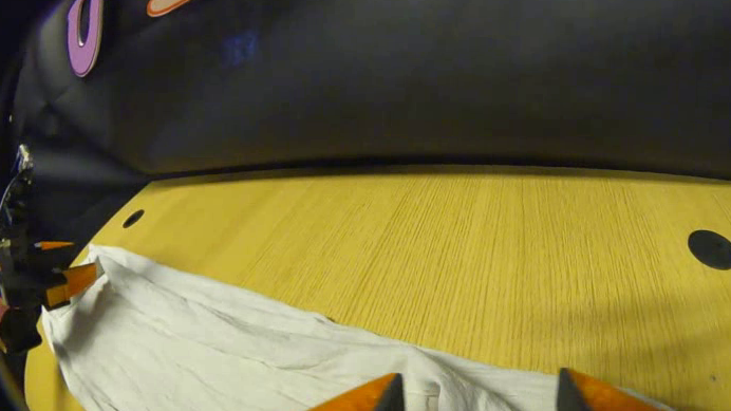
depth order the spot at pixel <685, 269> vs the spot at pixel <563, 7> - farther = spot at pixel <563, 7>
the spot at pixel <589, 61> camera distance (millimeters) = 238
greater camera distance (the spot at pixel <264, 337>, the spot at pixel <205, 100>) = spot at pixel <205, 100>
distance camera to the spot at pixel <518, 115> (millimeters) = 303
